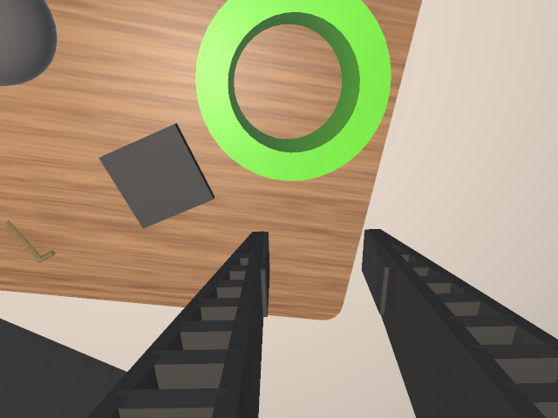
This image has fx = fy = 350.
pixel (68, 165) distance to camera:
25.7 centimeters
the tile at pixel (158, 176) distance from lens:
25.6 centimeters
the hex key at pixel (28, 245) depth (from camera):
27.5 centimeters
pixel (92, 228) range from camera:
27.6 centimeters
pixel (325, 324)/pixel (147, 170) farther from lens:
Pixel (325, 324)
Euclidean the tile at pixel (158, 176)–the hex key at pixel (28, 245):
12.4 centimeters
pixel (165, 205) depth (from camera):
26.5 centimeters
distance from camera to pixel (48, 212):
26.9 centimeters
